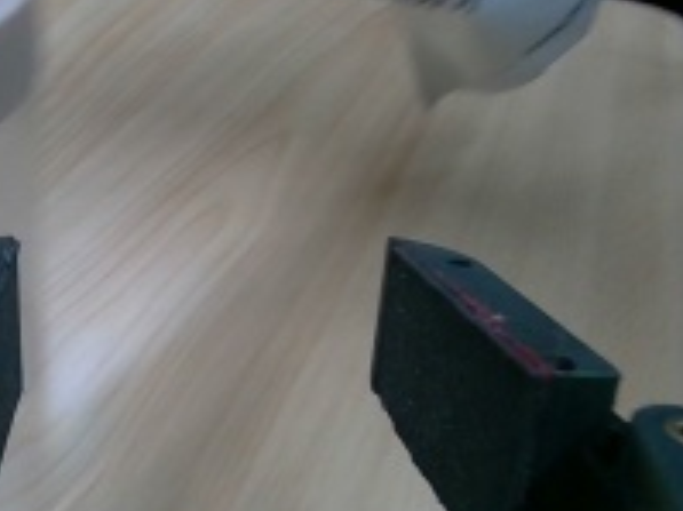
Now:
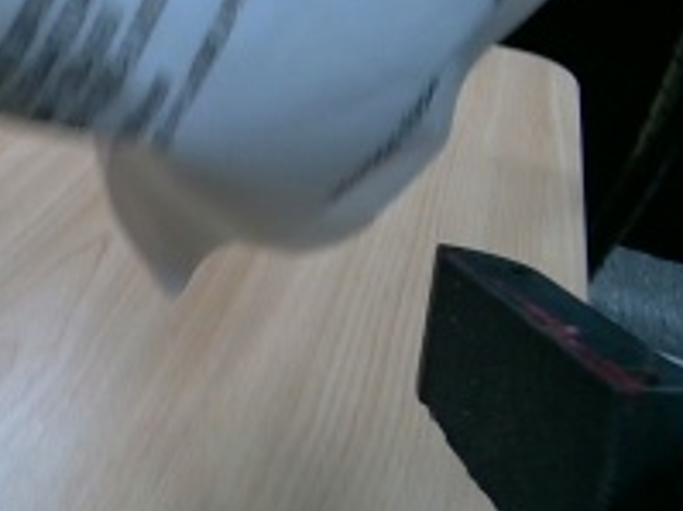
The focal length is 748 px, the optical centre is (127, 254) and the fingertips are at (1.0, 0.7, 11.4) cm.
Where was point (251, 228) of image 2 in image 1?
[479, 69]
